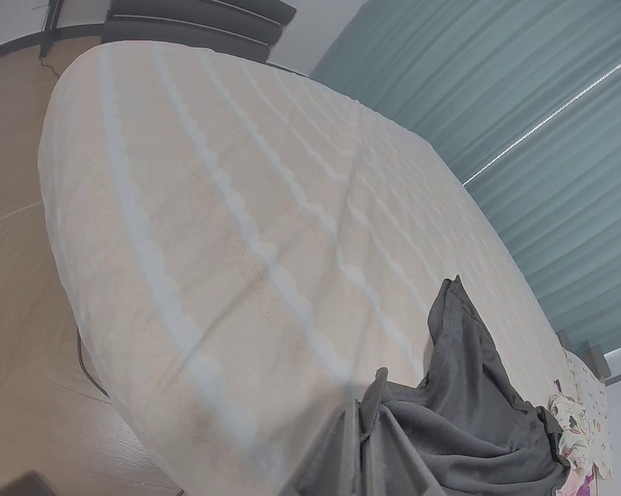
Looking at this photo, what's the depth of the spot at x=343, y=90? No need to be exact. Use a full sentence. Seen from the camera, the spot at x=343, y=90 lies at a depth of 1.83m.
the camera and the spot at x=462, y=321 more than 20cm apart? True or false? true
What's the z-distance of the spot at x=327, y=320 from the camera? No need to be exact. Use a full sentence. The spot at x=327, y=320 lies at roughly 0.18m from the camera.
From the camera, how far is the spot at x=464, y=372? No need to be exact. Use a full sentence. From where the picture was taken, the spot at x=464, y=372 is about 0.22m away.
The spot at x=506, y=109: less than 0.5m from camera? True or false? false
